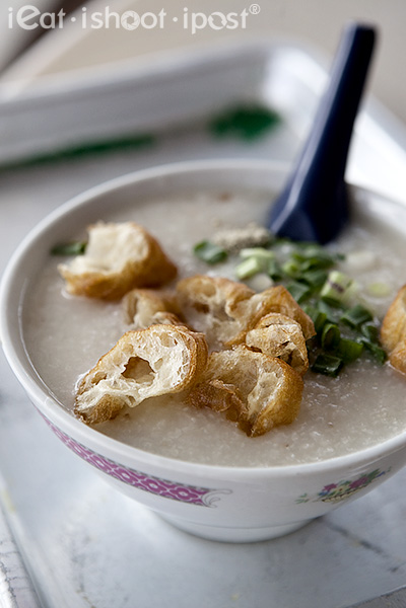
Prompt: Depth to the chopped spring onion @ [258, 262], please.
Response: 43.2 cm

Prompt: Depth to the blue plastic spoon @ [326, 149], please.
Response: 47.6 cm

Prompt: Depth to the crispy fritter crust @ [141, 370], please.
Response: 37.4 cm

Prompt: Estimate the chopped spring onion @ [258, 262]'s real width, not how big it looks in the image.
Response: 1.0 cm

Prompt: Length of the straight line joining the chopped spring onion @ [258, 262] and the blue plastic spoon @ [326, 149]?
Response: 7.4 cm

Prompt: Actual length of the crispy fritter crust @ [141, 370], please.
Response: 4.8 cm

